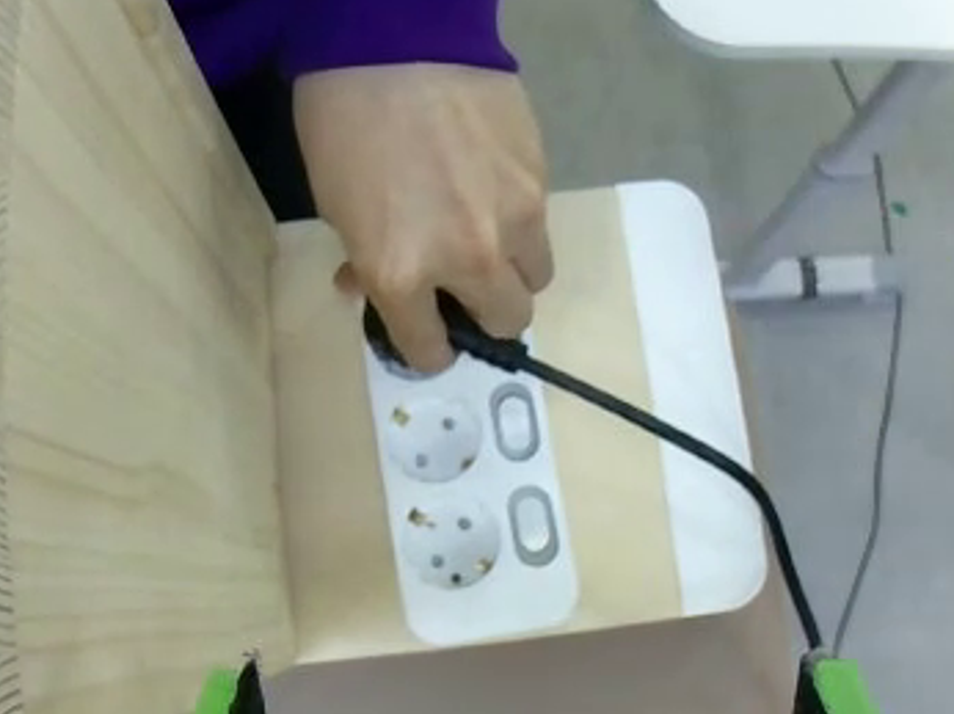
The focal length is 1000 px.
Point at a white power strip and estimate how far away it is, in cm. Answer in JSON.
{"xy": [464, 442], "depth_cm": 39.2}
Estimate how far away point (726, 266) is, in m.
1.445
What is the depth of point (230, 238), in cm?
35.9
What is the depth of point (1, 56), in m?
0.157
